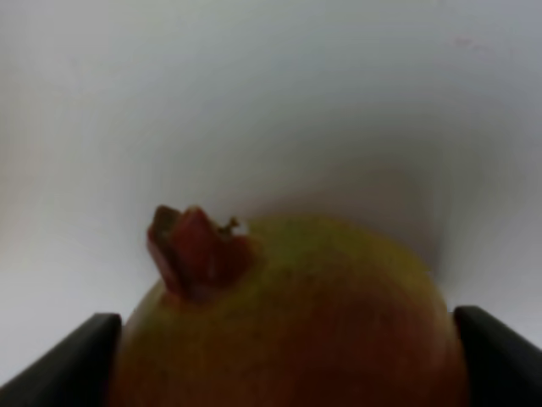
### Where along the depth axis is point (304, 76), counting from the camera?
Roughly 124 millimeters from the viewpoint.

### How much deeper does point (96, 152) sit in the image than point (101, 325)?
Estimated 28 millimeters.

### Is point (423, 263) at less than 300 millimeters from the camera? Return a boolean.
true

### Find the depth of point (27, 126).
That's 135 millimeters.

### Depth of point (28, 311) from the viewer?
Somewhere near 170 millimeters.

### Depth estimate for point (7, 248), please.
Close to 158 millimeters.

